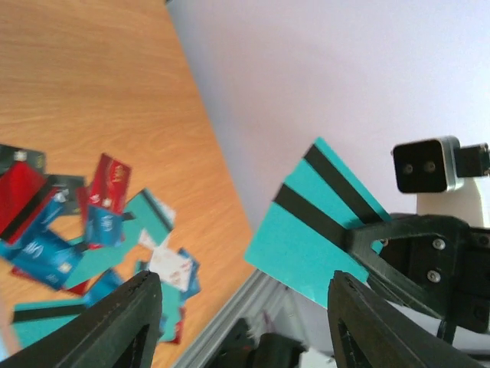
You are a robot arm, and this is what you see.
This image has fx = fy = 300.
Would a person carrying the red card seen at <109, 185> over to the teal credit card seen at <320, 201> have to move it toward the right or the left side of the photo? right
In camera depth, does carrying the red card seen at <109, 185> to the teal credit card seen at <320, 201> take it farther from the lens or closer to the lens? closer
